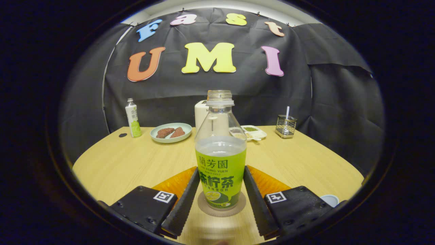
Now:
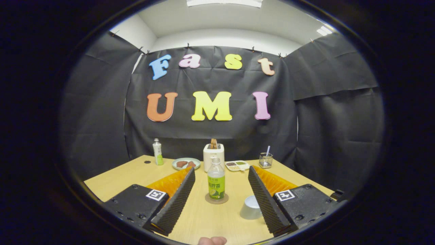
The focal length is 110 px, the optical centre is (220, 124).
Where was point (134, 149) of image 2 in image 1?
[115, 123]
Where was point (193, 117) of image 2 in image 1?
[183, 70]
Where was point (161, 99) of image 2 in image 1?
[145, 57]
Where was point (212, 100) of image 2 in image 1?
[209, 50]
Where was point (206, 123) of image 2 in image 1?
[201, 76]
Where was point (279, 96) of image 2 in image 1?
[291, 57]
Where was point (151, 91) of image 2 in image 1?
[135, 52]
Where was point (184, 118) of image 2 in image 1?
[171, 72]
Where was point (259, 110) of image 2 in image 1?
[270, 65]
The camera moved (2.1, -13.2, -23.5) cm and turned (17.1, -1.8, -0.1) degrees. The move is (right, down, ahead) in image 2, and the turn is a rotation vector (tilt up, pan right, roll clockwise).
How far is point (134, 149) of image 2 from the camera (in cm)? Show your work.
Match in image 1: (115, 123)
Lens distortion: too large to triangulate
Depth by eye ≈ 79.3 cm
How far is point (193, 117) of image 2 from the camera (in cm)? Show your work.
Match in image 1: (183, 70)
Lens distortion: too large to triangulate
Depth by eye ≈ 90.2 cm
